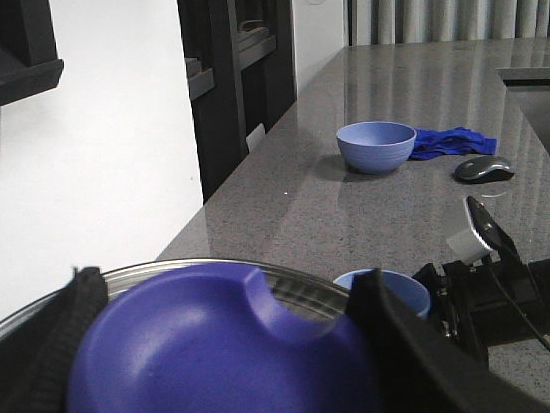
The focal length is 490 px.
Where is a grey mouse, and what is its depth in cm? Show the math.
Pixel: (483, 169)
Edge pixels: (481, 156), (485, 182)
Apparent size = √((485 − 481)² + (182 − 156)²) = 26 px
Physical size ≈ 4.7 cm
Depth = focal length × physical size ÷ apparent size = 490 × 4.7 ÷ 26 = 88.6 cm
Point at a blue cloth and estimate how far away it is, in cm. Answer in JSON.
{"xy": [450, 141], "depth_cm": 99.1}
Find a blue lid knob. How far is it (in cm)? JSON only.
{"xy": [211, 347], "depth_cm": 10.8}
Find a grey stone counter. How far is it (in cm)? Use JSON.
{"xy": [330, 217], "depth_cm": 78.7}
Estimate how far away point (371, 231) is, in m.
0.738
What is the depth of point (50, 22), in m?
0.399
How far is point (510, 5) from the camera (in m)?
2.114
